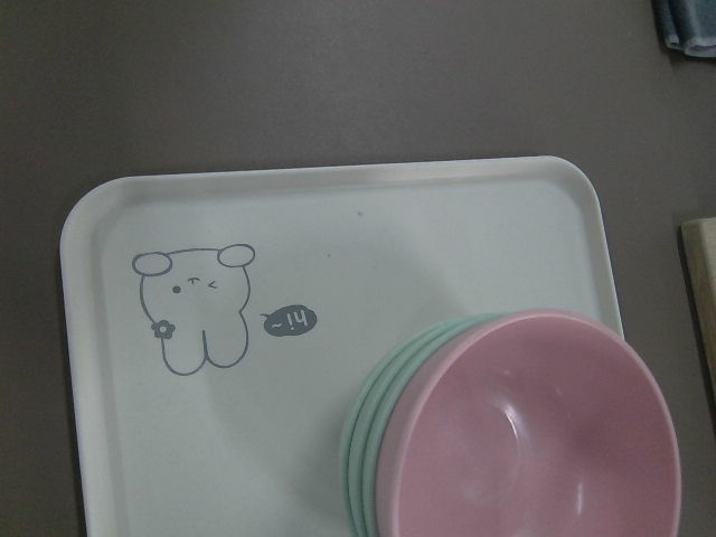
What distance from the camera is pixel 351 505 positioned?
213 mm

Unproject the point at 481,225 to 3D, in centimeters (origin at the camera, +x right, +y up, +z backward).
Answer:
(7.5, 2.8, -31.7)

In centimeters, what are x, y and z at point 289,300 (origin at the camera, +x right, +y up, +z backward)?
(-3.7, -1.5, -27.8)

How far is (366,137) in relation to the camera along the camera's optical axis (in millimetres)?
304

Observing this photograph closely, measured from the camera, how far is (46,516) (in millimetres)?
235

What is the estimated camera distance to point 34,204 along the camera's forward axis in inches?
9.82

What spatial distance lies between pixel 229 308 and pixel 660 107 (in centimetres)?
33.2

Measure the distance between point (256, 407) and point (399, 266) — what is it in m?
0.110

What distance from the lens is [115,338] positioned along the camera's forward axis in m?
0.252

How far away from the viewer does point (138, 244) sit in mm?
260

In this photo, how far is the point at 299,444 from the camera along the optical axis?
270 mm

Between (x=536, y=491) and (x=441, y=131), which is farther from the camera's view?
(x=441, y=131)

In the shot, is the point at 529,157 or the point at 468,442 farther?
the point at 529,157

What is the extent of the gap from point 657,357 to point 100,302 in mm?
338

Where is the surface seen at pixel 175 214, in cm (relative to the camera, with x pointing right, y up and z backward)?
(-9.4, 2.9, -26.7)

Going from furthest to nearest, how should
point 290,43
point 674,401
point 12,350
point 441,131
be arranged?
point 674,401 > point 441,131 > point 290,43 > point 12,350

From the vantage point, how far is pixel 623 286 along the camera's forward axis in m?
0.343

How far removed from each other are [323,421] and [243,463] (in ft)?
0.149

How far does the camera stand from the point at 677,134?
37.5cm

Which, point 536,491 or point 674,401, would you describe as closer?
point 536,491

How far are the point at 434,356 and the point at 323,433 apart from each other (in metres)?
0.094

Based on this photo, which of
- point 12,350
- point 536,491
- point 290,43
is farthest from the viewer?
point 290,43

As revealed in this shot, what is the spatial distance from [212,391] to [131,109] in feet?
0.493
